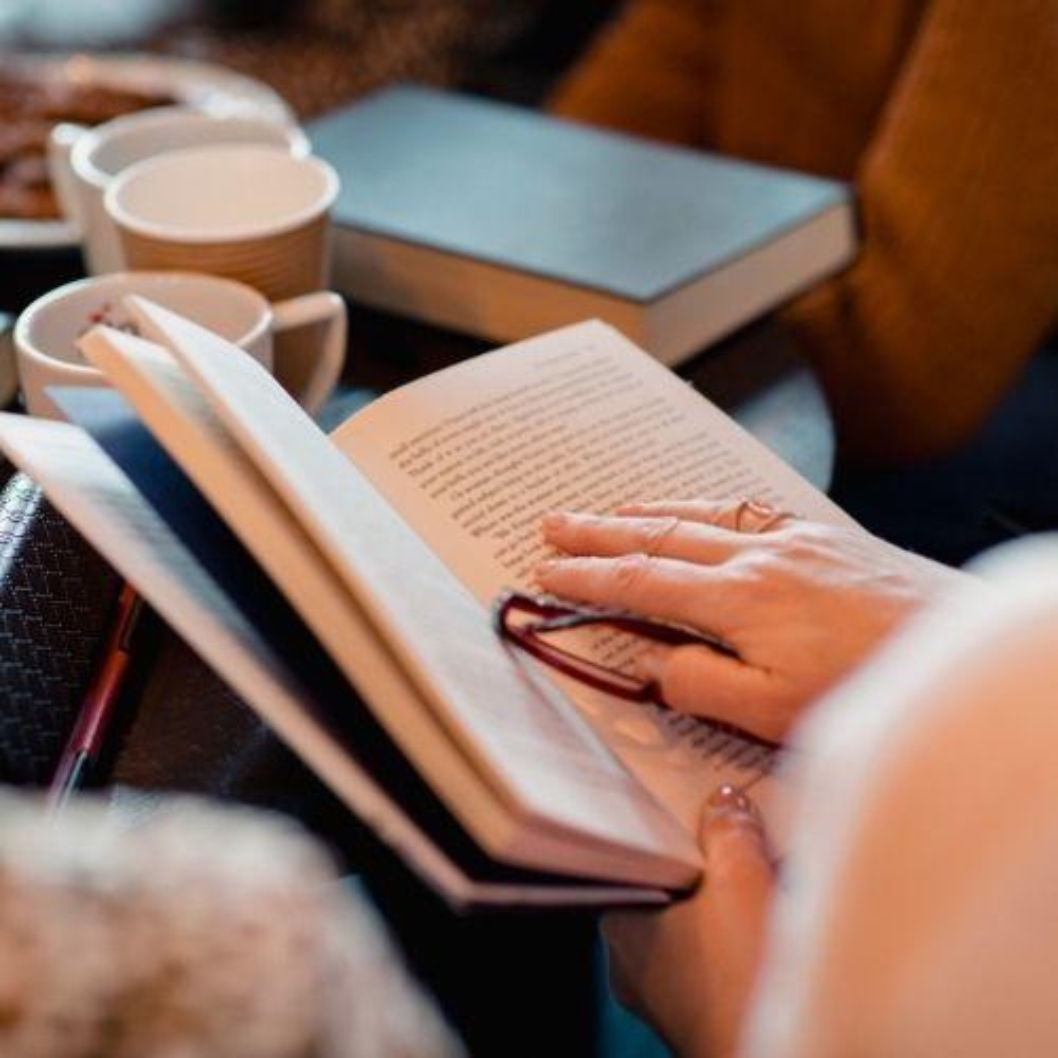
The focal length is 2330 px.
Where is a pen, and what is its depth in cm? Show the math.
Position in the image: (96, 703)
Endpoints: (58, 809), (134, 591)
Apparent span = sqrt((134 - 58)^2 + (809 - 591)^2) = 231 px
Physical span ≈ 6.9 cm
Distance from the camera = focal length * physical span / apparent span = 2330 * 6.9 / 231 = 69.6 cm
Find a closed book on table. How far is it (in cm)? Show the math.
Position in the image: (563, 225)
Endpoints: (339, 195), (847, 259)
Apparent span = sqrt((847 - 339)^2 + (259 - 195)^2) = 512 px
Physical span ≈ 20.2 cm
Distance from the camera = focal length * physical span / apparent span = 2330 * 20.2 / 512 = 91.9 cm
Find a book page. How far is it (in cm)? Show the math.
Position in the image: (439, 633)
Endpoints: (142, 299), (650, 883)
Apparent span = sqrt((650 - 142)^2 + (883 - 299)^2) = 774 px
Physical span ≈ 21.0 cm
Distance from the camera = focal length * physical span / apparent span = 2330 * 21.0 / 774 = 63.2 cm
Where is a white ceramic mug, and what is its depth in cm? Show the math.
Position in the image: (185, 299)
Endpoints: (15, 333), (341, 324)
Apparent span = sqrt((341 - 15)^2 + (333 - 324)^2) = 326 px
Physical span ≈ 11.3 cm
Distance from the camera = focal length * physical span / apparent span = 2330 * 11.3 / 326 = 80.8 cm
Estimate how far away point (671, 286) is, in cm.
85.5
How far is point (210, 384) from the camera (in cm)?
64.4
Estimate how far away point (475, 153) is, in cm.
99.3
